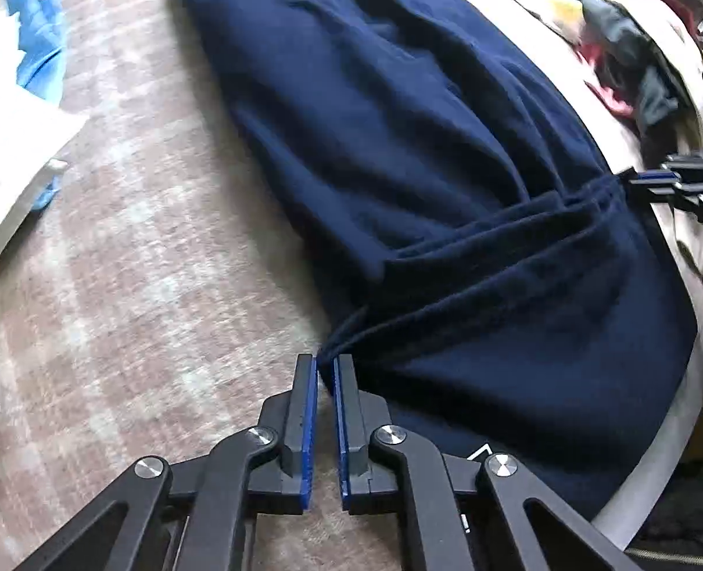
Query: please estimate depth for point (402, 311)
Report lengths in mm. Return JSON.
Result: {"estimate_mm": 138}
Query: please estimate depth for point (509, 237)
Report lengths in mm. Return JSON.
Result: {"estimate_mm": 149}
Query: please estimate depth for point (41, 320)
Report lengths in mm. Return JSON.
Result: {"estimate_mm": 120}
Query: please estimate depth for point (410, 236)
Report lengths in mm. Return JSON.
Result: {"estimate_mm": 149}
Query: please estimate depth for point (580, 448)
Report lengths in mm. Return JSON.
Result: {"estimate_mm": 141}
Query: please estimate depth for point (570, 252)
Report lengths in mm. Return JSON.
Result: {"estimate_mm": 164}
